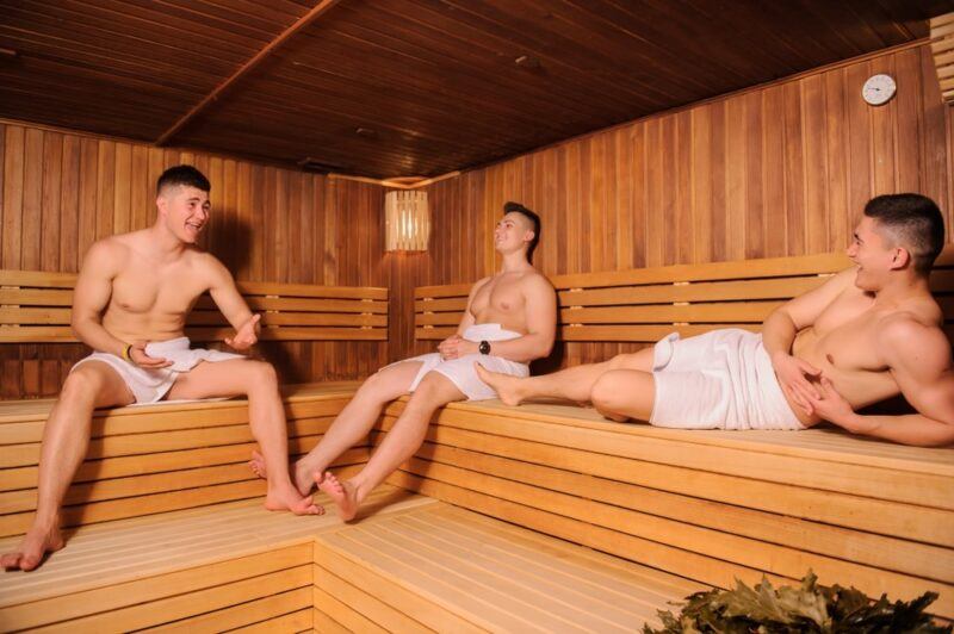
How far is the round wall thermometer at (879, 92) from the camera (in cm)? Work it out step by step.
Endpoints: (861, 89), (897, 89)
Physical size ≈ 14.2 cm
Apparent size = 897 - 861 = 36 px
Focal length ≈ 610 px
Depth = focal length * physical size / apparent size = 610 * 14.2 / 36 = 240.6 cm
